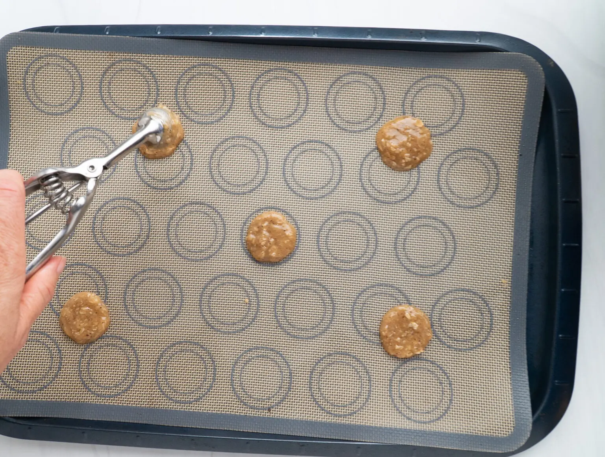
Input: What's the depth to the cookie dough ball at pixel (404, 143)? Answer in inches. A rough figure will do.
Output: 20 in
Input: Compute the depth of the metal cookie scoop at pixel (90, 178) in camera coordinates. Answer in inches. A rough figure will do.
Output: 18 in
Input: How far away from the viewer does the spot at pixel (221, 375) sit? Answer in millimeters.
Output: 526 mm
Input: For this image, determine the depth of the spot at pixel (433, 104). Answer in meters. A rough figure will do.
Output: 0.53 m
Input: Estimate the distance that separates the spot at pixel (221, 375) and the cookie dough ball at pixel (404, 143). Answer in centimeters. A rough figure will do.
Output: 23 cm
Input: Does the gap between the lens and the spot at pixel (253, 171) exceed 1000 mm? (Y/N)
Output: N
